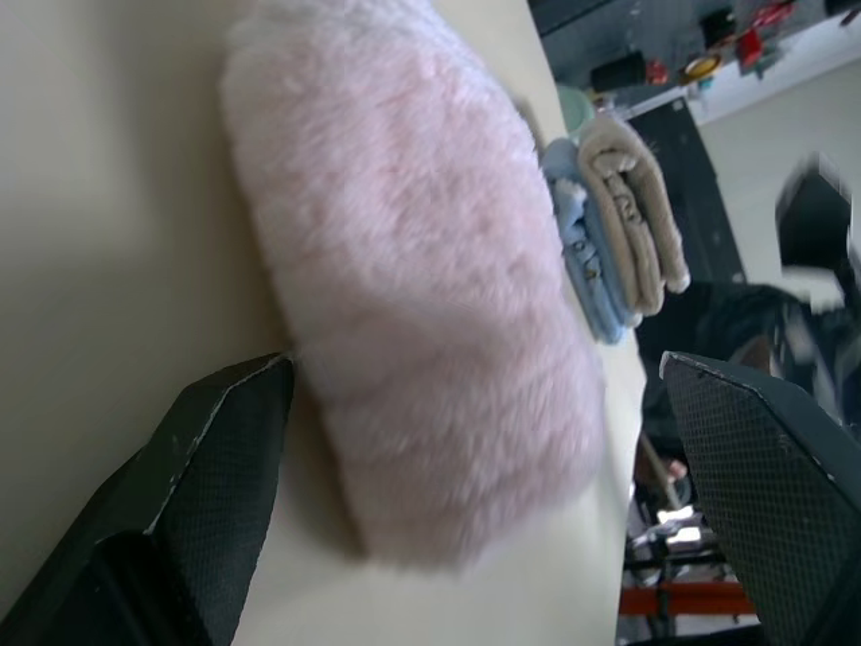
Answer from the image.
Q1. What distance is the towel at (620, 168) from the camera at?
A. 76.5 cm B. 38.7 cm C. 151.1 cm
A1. B

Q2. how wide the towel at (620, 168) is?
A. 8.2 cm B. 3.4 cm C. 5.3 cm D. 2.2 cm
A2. C

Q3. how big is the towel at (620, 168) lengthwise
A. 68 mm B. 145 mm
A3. B

